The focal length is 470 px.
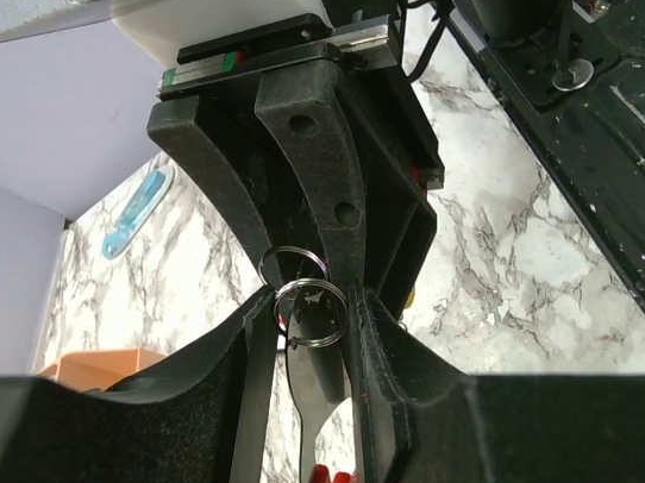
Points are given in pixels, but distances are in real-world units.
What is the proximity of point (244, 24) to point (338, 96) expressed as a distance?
3.5 cm

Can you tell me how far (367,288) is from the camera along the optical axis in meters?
0.139

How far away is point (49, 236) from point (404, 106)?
0.878 metres

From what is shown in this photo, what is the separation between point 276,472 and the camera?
1.225ft

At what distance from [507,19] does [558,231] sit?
0.189m

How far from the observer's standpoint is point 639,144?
0.314 meters

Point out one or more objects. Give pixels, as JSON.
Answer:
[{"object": "steel ring", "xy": [310, 309]}]

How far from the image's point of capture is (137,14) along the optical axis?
5.04 inches

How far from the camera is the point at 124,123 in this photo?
75.7 cm

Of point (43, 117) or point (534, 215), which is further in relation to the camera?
point (43, 117)

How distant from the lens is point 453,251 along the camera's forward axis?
0.365 meters

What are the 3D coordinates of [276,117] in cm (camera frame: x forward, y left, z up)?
(11.9, 1.2, 3.2)

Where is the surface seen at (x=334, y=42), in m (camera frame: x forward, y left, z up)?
(0.122, -0.003, 0.053)

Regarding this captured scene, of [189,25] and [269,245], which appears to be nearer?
[189,25]

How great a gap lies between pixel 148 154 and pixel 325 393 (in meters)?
0.744

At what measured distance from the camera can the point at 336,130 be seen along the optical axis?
119 mm

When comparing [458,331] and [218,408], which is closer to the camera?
[218,408]

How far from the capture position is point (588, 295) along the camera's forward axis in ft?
0.962
